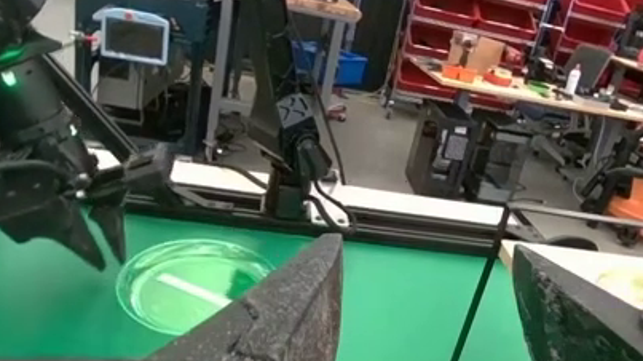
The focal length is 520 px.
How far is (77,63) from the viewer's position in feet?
8.405

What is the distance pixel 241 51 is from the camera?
2.929 meters

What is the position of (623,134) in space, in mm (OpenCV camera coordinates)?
(1896, -285, 3061)

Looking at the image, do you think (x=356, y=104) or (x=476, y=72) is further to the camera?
(x=356, y=104)

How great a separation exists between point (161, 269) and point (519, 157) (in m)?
2.800

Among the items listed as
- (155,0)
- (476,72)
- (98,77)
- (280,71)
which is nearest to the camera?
(280,71)

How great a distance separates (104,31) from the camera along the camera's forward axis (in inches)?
93.57

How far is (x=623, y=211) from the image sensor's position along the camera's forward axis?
9.300 ft

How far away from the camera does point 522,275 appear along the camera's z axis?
3.80 inches

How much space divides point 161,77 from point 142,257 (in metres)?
2.442

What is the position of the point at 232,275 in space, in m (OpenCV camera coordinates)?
(-0.092, 0.099, 0.558)

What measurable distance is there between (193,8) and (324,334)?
100.77 inches

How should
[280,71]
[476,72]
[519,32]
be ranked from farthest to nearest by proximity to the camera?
1. [519,32]
2. [476,72]
3. [280,71]

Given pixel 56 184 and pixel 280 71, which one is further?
pixel 280 71

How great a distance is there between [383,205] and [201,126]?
2.271 metres

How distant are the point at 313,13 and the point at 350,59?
1.391 m

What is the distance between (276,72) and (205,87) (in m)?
2.379

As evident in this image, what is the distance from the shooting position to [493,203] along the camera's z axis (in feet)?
9.620

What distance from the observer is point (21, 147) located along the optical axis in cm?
42.6

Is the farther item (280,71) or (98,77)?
(98,77)

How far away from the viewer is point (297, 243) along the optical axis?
64.3 centimetres

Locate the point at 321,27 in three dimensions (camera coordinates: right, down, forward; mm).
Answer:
(5, -978, 3291)

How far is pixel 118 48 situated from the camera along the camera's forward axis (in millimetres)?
2423
